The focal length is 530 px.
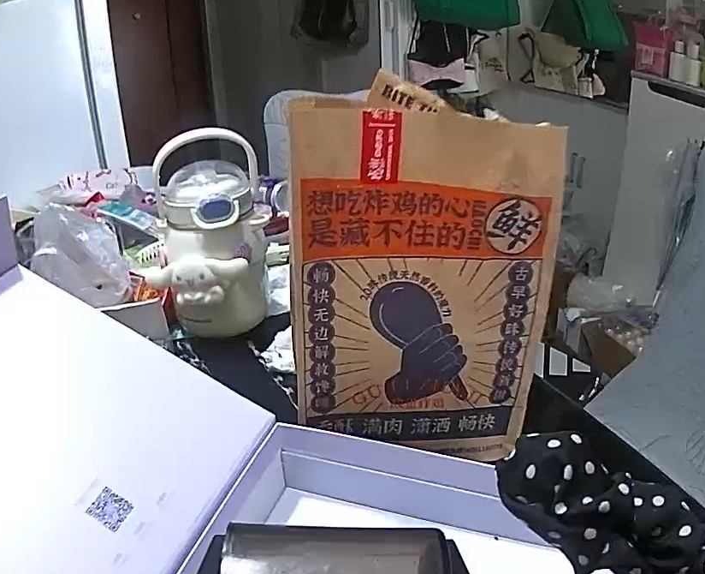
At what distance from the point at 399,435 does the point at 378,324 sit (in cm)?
8.1

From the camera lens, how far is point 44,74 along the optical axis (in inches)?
29.59

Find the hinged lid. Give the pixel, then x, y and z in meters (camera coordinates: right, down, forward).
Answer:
(4, 468), at (-0.175, 0.081, 0.209)

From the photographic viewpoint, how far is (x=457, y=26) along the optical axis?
1.788 m

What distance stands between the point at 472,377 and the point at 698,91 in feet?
4.996

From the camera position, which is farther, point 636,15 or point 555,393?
point 636,15

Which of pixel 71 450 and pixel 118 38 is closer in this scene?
pixel 71 450

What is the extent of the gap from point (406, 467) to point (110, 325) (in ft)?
0.674

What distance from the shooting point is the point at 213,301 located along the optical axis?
453 mm

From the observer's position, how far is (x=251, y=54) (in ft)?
9.932

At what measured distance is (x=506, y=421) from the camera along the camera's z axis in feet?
1.102

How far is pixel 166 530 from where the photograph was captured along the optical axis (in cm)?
22.2

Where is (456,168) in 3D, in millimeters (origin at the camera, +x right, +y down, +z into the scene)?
(53, -63, 264)

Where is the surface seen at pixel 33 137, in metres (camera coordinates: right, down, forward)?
(-0.541, -0.295, 0.778)

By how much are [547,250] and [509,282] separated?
29 millimetres

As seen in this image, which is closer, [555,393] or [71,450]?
[71,450]

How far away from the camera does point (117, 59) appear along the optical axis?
318.6 centimetres

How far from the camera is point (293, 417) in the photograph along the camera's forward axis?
0.397m
